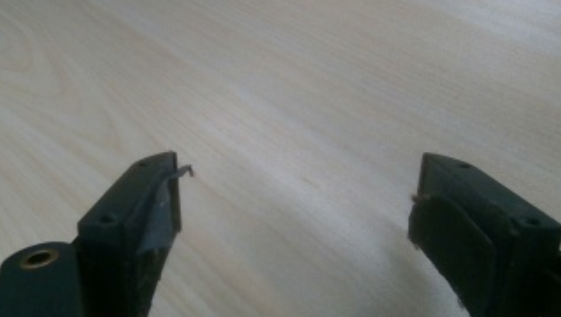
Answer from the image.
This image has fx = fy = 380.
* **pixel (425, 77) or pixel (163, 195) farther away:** pixel (425, 77)
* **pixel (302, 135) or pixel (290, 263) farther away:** pixel (302, 135)
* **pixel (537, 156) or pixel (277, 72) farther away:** pixel (277, 72)
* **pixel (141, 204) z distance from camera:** 7.2 cm
